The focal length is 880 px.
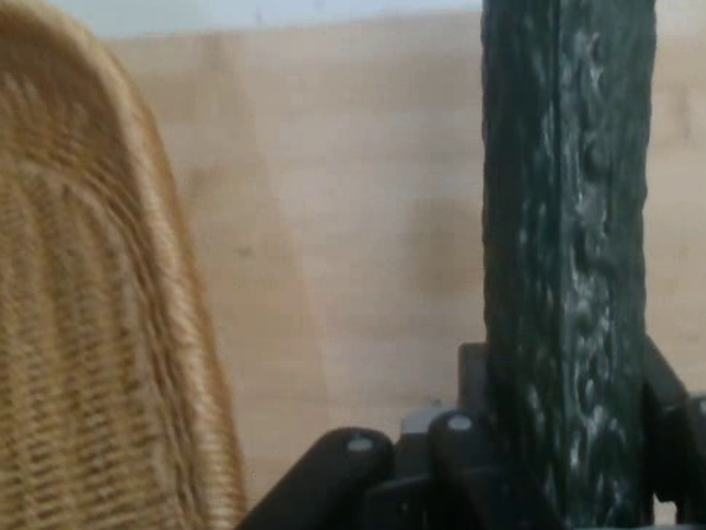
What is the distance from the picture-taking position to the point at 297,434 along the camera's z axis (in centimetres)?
32.1

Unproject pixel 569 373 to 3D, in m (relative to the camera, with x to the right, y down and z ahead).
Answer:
(0.036, 0.018, 0.145)

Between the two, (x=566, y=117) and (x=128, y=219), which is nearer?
(x=566, y=117)

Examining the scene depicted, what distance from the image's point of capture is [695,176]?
0.31 m

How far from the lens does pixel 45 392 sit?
336mm

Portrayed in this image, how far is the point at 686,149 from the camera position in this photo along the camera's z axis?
31.5 cm

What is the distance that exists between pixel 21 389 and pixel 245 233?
101mm

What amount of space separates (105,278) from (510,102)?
234mm

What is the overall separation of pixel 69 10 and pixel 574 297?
1.159 feet

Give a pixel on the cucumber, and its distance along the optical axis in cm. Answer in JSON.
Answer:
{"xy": [571, 230], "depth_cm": 14.5}

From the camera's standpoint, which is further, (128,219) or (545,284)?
(128,219)

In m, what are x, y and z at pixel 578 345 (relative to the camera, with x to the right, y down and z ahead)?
(0.037, 0.013, 0.145)

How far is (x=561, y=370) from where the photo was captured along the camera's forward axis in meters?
0.14

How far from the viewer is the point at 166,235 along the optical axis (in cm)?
27.3

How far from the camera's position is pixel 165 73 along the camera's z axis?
15.54 inches

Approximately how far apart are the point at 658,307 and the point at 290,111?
16.8 centimetres

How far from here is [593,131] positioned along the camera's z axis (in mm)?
145
